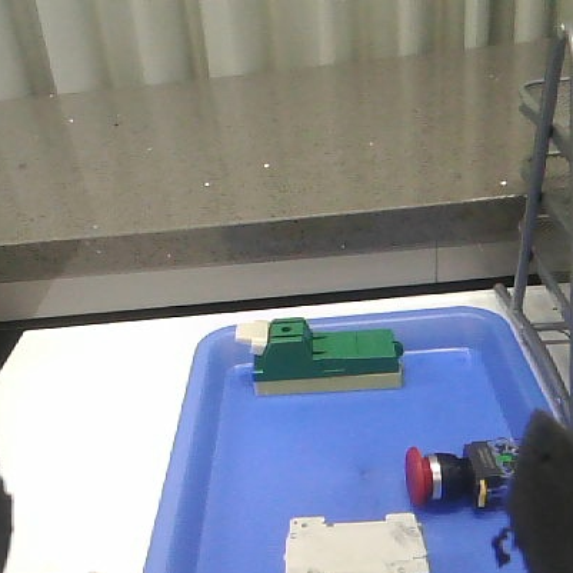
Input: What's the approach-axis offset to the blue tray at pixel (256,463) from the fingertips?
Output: Approximately 13.1 inches.
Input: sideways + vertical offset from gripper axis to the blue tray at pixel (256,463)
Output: 0.1 inches to the left, then 7.9 inches down.
